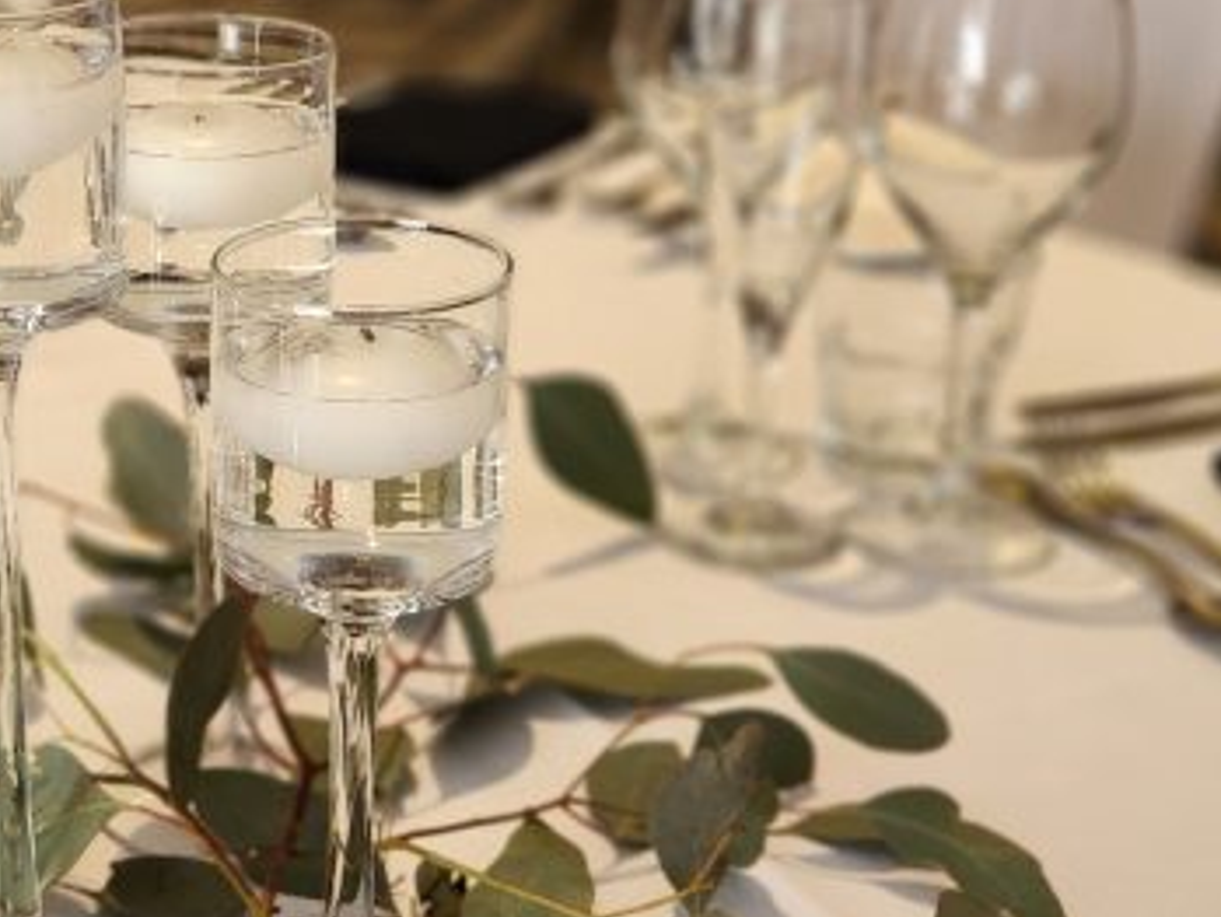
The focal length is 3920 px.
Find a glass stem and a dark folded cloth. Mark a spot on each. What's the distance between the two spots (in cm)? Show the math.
Glass stem: pixel (8, 624), depth ≈ 104.4 cm
Dark folded cloth: pixel (453, 131), depth ≈ 179.3 cm
Difference in the image plane ≈ 27.6 cm
Depth difference = 179.3 - 104.4 = 74.9 cm
Distance = √(difference in the image plane² + depth difference²) = √(27.6² + 74.9²) = 79.8 cm
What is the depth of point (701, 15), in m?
1.391
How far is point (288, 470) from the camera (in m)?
0.979
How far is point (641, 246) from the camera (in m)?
1.701
